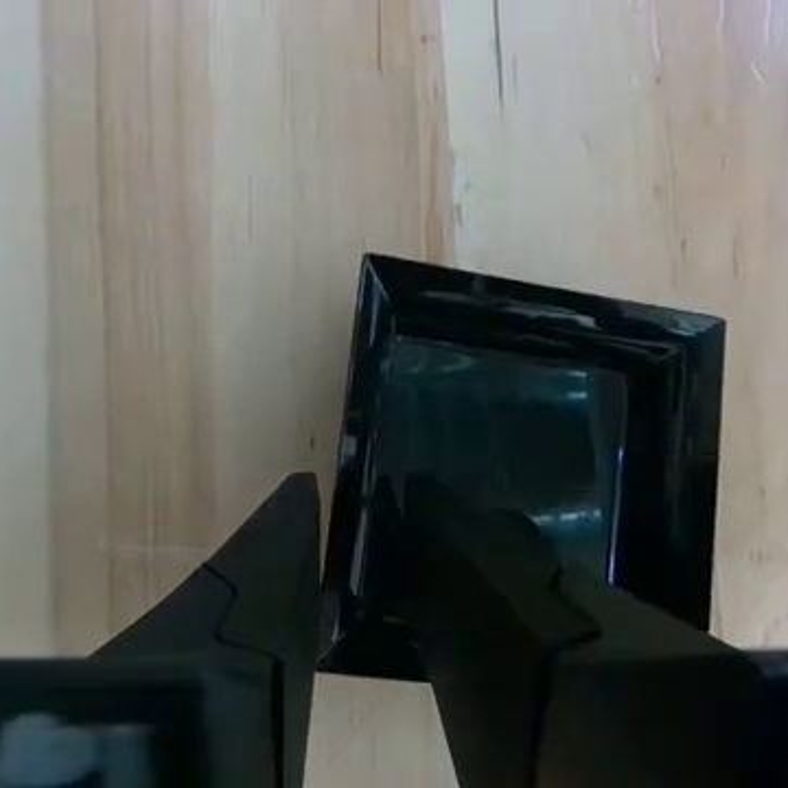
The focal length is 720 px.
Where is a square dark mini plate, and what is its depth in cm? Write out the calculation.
Position in the image: (535, 392)
Edge pixels: (341, 462), (715, 504)
Size in the image = √((715 − 341)² + (504 − 462)²) = 376 px
Actual size ≈ 5.9 cm
Depth = focal length × actual size / size in the image = 720 × 5.9 / 376 = 11.3 cm
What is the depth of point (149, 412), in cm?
11.5
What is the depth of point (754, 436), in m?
0.130
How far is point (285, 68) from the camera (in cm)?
12.6
